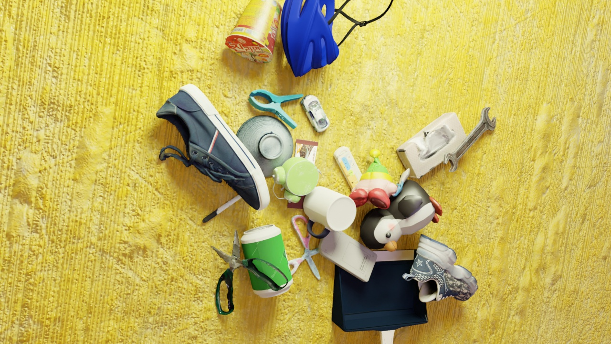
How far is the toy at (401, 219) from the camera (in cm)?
104.3
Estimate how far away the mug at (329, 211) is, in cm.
97.5
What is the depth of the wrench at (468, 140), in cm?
111.6
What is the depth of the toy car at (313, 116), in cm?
99.3
